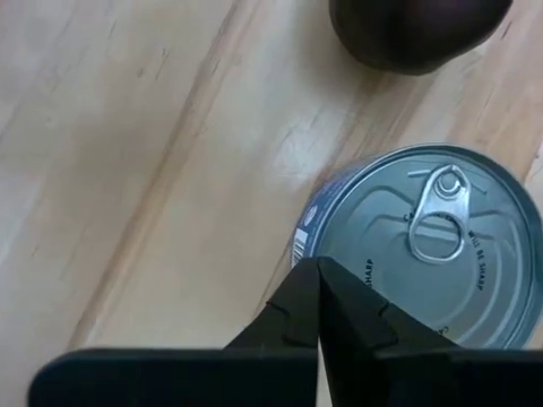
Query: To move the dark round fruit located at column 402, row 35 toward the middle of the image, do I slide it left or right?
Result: left
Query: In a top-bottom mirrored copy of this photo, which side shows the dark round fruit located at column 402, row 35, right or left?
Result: right
